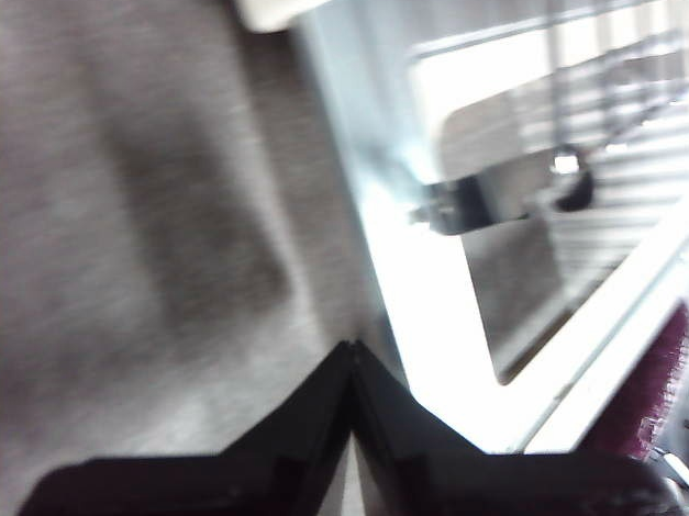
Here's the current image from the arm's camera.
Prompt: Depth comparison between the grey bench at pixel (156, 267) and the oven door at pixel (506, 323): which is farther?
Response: The oven door.

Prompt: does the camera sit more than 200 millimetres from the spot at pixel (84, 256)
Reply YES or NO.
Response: NO.

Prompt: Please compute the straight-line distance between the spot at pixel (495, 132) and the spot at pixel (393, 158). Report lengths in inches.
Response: 4.0 inches.

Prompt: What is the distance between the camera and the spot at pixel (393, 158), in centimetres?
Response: 12.8 centimetres.

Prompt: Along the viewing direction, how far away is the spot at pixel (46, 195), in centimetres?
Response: 11.4 centimetres.

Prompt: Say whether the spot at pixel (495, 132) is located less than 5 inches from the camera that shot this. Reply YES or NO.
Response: NO.

